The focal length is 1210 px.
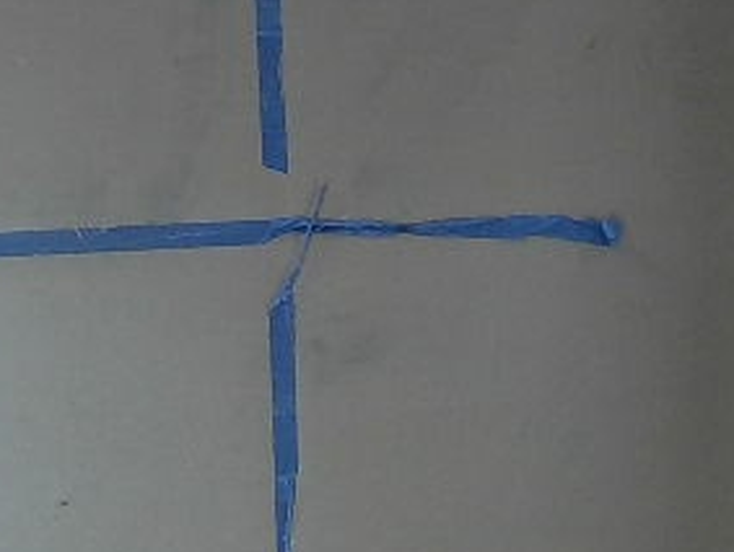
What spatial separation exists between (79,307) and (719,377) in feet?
0.86

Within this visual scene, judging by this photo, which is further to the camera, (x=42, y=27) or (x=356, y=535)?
(x=356, y=535)

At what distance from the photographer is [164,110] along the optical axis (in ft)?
1.55

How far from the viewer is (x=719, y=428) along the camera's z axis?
0.52 m

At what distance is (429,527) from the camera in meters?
0.51

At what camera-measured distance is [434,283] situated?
493 millimetres

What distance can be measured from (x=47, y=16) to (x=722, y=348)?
0.30 meters

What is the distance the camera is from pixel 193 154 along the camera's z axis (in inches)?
18.69

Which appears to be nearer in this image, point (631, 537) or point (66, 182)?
point (66, 182)

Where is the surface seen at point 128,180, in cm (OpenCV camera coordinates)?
(-9.4, -3.8, 47.3)

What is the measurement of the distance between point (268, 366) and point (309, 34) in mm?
133

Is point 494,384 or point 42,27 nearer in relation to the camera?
point 42,27

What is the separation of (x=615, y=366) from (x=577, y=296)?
0.111 feet

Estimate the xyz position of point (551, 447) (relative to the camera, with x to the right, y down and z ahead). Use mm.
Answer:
(76, 71, 508)

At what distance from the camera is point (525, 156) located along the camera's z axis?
0.49 meters

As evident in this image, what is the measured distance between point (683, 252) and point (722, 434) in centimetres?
7.8

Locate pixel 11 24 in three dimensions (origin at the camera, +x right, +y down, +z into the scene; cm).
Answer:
(-13.7, -9.8, 46.0)

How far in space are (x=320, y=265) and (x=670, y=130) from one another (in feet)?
0.48

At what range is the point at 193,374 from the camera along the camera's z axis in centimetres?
48.7

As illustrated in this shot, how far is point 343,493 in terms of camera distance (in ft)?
1.64

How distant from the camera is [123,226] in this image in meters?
0.47
